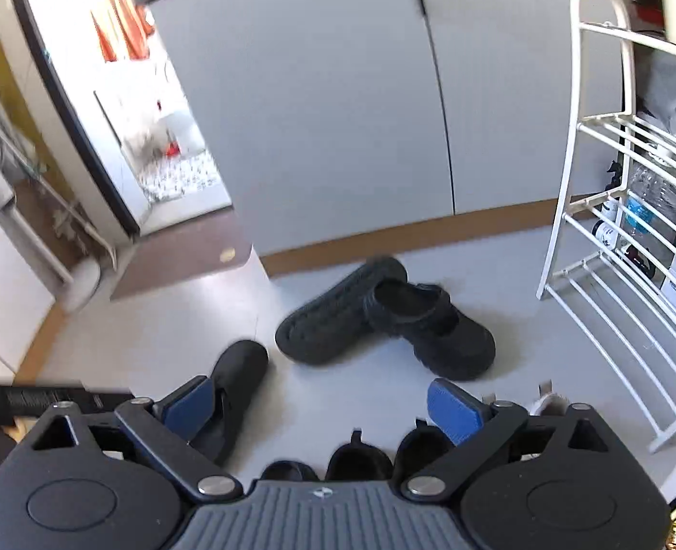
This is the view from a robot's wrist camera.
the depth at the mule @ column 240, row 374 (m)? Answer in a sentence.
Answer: The camera sees the mule @ column 240, row 374 at a depth of 0.639 m.
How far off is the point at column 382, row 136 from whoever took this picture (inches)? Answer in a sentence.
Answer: The depth of the point at column 382, row 136 is 26.8 in.
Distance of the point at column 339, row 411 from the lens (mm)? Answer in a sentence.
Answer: The depth of the point at column 339, row 411 is 604 mm.
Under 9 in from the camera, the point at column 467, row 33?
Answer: No
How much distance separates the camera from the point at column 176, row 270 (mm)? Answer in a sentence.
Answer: The point at column 176, row 270 lies at roughly 1110 mm from the camera.
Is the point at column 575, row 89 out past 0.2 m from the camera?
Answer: Yes
